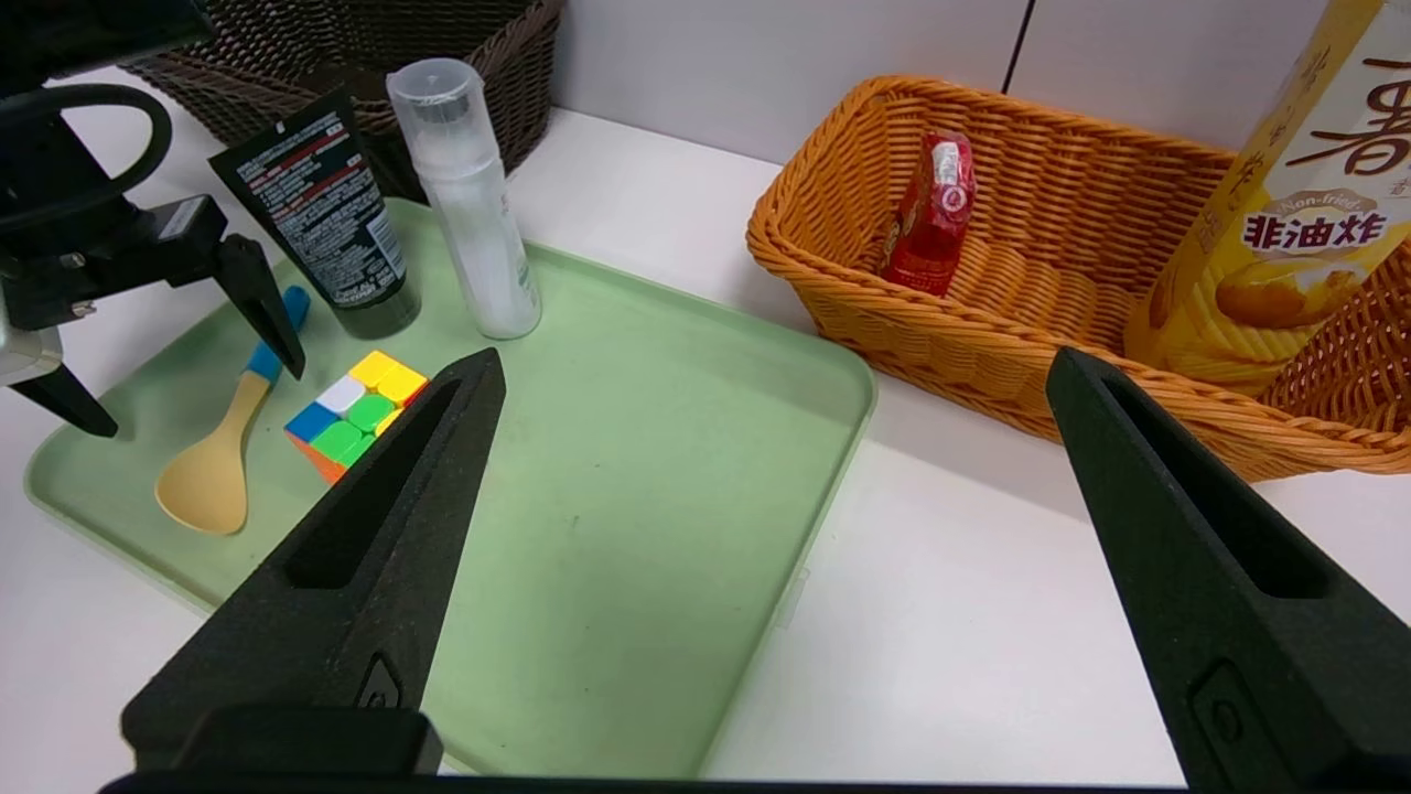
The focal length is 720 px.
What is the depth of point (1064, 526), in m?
0.351
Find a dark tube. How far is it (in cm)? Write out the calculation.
Position in the image: (325, 220)
Edge pixels: (276, 124), (376, 306)
Size in the image = sqrt((376 - 276)**2 + (306 - 124)**2) = 208 px
Physical size ~ 10.2 cm
Depth = focal length * physical size / size in the image = 720 * 10.2 / 208 = 35.3 cm
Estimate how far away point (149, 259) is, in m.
0.303
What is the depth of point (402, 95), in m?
0.305
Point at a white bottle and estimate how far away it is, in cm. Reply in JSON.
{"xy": [473, 210], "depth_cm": 34.7}
